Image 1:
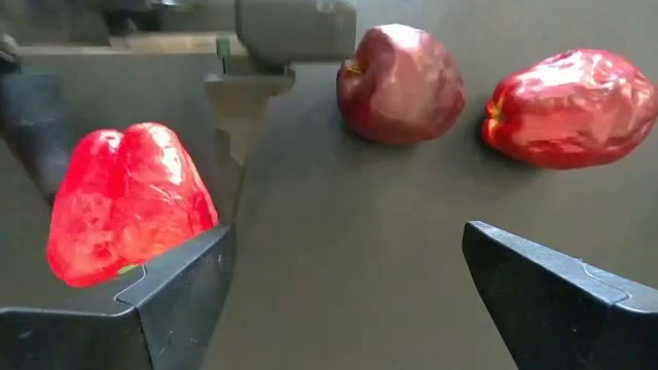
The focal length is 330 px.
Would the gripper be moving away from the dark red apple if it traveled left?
Yep
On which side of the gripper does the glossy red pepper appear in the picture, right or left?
Right
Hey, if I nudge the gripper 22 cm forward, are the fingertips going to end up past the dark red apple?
Yep
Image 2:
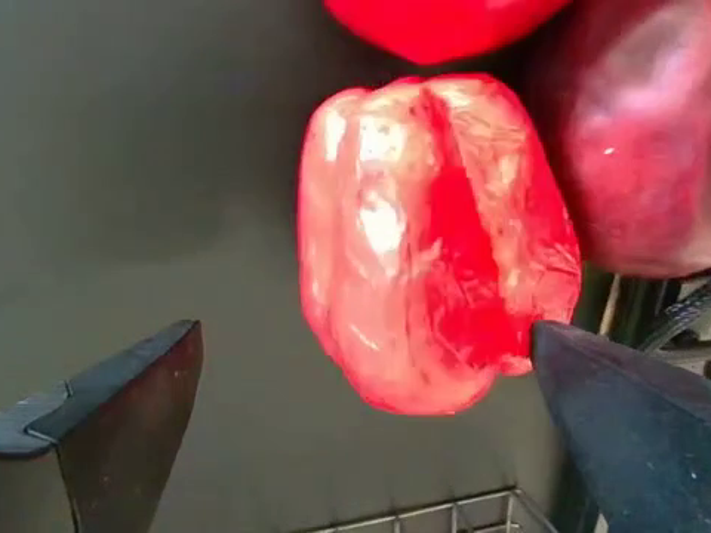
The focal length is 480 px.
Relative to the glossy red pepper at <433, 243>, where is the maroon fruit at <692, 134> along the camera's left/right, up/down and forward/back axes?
6.9 cm right; 2.9 cm up; 1.0 cm forward
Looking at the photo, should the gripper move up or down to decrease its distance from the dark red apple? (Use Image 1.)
Up
